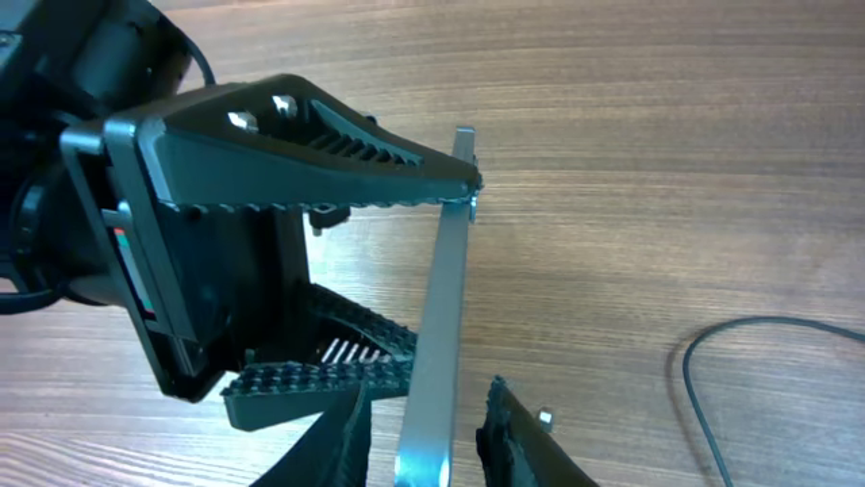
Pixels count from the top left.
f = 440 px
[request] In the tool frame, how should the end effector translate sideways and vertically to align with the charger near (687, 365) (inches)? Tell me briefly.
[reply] You'd move 7.7 inches to the right and 5.9 inches down.
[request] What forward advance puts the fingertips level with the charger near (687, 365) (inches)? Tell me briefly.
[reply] Roughly 7.5 inches ahead of the tips.
